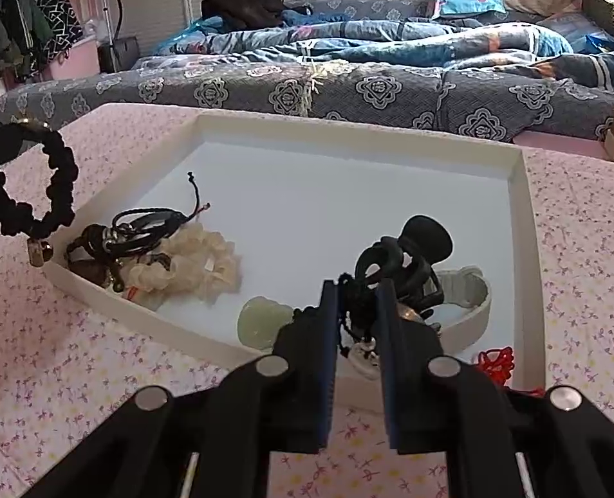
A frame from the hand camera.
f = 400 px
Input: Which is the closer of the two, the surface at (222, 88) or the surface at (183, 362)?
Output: the surface at (183, 362)
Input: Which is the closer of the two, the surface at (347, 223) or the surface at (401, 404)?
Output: the surface at (401, 404)
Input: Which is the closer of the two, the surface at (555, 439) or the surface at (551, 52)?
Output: the surface at (555, 439)
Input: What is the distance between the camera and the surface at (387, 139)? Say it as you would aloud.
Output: three hundred forty-nine millimetres
